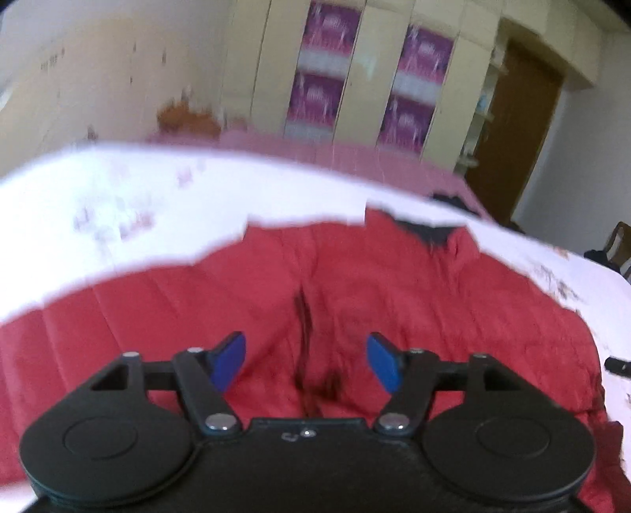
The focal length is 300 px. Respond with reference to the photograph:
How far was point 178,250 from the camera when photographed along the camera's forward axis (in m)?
0.280

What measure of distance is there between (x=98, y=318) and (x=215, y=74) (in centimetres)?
227.5

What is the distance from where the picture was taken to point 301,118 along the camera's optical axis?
2.157 metres

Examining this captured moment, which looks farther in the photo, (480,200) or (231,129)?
(480,200)

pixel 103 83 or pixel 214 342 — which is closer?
pixel 214 342

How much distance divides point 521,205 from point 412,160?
2059 millimetres

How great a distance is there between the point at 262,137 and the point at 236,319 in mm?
1733

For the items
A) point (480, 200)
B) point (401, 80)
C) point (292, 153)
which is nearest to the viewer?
point (292, 153)

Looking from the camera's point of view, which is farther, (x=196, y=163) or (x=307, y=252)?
(x=196, y=163)

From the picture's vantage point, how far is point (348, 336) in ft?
0.740

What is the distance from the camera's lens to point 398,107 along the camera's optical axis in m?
2.009

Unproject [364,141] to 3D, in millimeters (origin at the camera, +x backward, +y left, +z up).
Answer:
(-2215, -462, 1021)

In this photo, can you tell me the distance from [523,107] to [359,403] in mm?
3377

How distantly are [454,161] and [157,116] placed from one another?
2291 millimetres

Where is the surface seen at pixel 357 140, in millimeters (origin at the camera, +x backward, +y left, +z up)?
(-2221, -404, 1027)

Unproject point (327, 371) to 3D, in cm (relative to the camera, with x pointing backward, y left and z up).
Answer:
(-19.7, -1.3, -7.4)

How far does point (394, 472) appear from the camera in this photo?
1.81 inches

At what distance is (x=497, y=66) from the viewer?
169.9 centimetres

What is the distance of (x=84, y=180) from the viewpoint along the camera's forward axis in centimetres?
35.6

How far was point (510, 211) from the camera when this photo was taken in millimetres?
2824

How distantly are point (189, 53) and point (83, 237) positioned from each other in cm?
172.2

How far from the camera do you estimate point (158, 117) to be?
129.0 cm

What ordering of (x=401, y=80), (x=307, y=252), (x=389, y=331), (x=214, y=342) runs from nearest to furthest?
(x=214, y=342)
(x=389, y=331)
(x=307, y=252)
(x=401, y=80)
